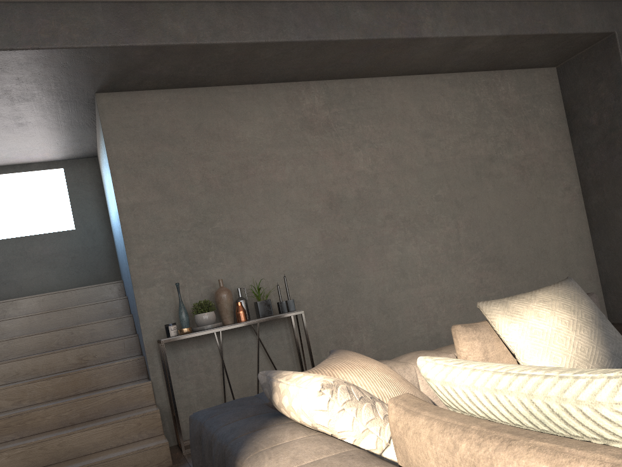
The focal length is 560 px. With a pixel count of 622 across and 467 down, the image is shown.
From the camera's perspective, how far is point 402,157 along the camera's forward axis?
525cm

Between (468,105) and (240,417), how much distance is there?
15.1 feet

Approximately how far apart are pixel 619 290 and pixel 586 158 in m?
1.39

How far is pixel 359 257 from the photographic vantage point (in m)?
4.93

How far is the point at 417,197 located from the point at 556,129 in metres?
1.88

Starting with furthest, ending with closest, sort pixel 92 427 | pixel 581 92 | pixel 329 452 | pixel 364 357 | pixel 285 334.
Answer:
pixel 581 92 → pixel 285 334 → pixel 92 427 → pixel 364 357 → pixel 329 452

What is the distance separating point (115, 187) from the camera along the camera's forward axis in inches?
170

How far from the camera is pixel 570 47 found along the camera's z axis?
558 centimetres

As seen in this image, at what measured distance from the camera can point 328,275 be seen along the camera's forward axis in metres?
4.80

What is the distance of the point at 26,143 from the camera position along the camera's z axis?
5126mm

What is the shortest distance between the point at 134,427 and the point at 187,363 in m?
0.65

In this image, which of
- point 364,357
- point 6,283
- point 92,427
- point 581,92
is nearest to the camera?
point 364,357

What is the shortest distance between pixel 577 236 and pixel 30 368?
5310 mm

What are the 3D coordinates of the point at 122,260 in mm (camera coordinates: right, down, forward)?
(-1694, 243, 5017)

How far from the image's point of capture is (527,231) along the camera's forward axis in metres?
5.62

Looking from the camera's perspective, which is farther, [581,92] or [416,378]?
[581,92]

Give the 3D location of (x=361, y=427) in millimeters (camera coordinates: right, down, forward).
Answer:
(123, 477, 1340)

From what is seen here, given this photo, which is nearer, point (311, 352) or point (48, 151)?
point (311, 352)

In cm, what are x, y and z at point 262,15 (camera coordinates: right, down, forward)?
(-34, -155, 416)

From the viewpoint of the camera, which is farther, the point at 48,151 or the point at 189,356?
the point at 48,151

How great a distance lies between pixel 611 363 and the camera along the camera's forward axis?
85.9 inches

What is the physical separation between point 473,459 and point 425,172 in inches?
182

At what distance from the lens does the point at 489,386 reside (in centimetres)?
92
